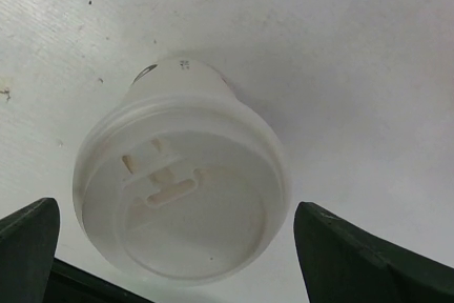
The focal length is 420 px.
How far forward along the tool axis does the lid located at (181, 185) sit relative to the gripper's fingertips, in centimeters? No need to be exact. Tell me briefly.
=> About 1 cm, forward only.
